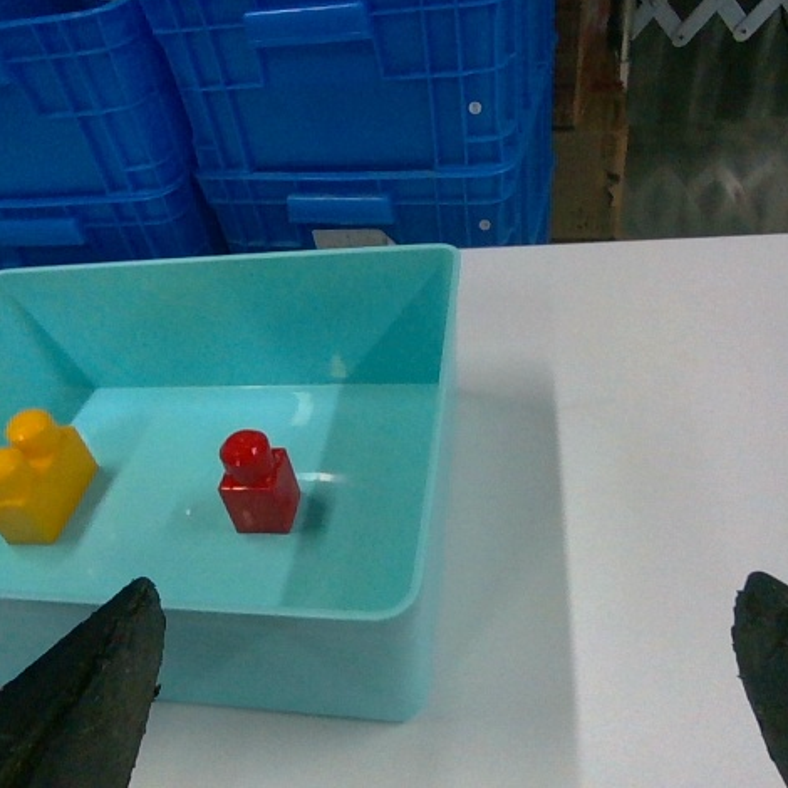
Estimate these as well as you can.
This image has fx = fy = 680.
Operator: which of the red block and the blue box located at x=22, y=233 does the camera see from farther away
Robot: the blue box
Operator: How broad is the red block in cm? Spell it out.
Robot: four centimetres
